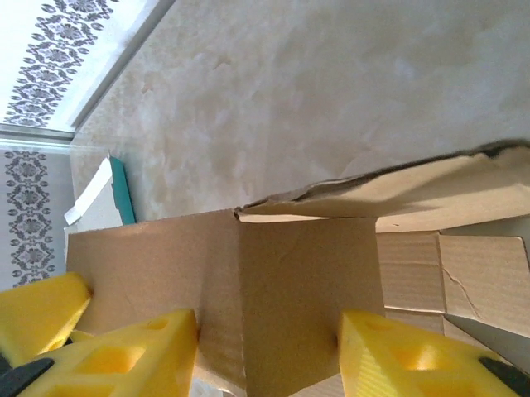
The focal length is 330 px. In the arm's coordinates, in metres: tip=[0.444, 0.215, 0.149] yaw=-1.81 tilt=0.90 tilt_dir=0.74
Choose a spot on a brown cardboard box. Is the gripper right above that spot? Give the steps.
Brown cardboard box: at (267, 270)
Where the gripper would land: (267, 324)
Offset right in the image ~ 0.004 m
Offset up in the image ~ 0.016 m
Image right, in the arm's axes = (cos(yaw), sin(yaw)) = (cos(-1.81), sin(-1.81)) = (-0.237, -0.972)
Image up, in the arm's axes = (-sin(yaw), cos(yaw)) = (0.972, -0.237)
Move = offset right * image right + offset up * image up = 0.004 * (-0.237, -0.972) + 0.016 * (0.972, -0.237) = (0.015, -0.008) m
Target = tip + move = (0.444, 0.215) + (0.015, -0.008) = (0.459, 0.207) m
Distance to move = sqrt(0.015**2 + (-0.008)**2) = 0.017 m
Lined up (within 0.02 m)? 0.017 < 0.02, so yes
